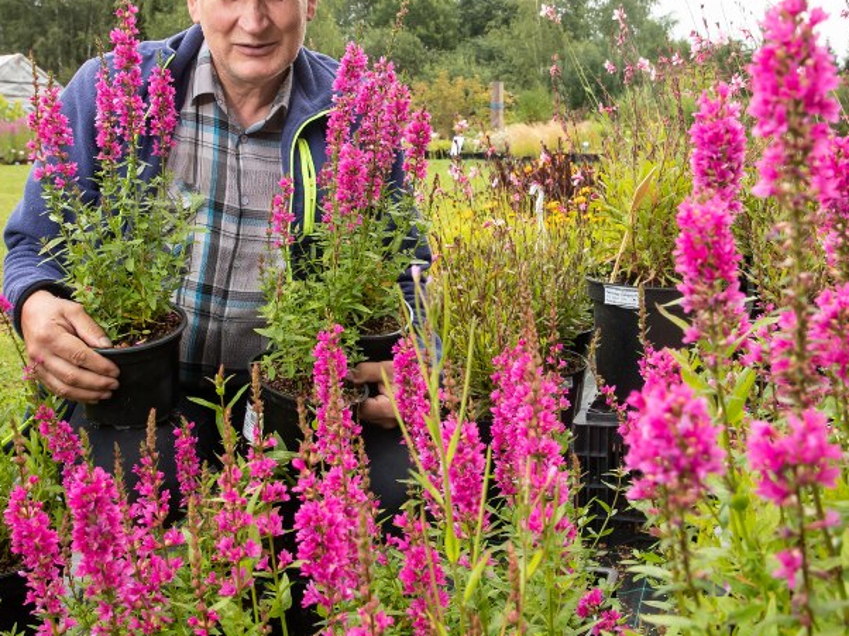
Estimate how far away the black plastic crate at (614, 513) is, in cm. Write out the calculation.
Edge pixels: (602, 477), (620, 549)
Real size ~ 28.2 cm
Size in pixels = sqrt((620 - 602)**2 + (549 - 477)**2) = 74 px
Focal length ~ 910 px
Depth = focal length * real size / size in pixels = 910 * 28.2 / 74 = 346.8 cm
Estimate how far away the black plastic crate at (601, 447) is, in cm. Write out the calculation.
Edge pixels: (587, 406), (607, 478)
Real size ~ 28.5 cm
Size in pixels = sqrt((607 - 587)**2 + (478 - 406)**2) = 75 px
Depth = focal length * real size / size in pixels = 910 * 28.5 / 75 = 345.8 cm
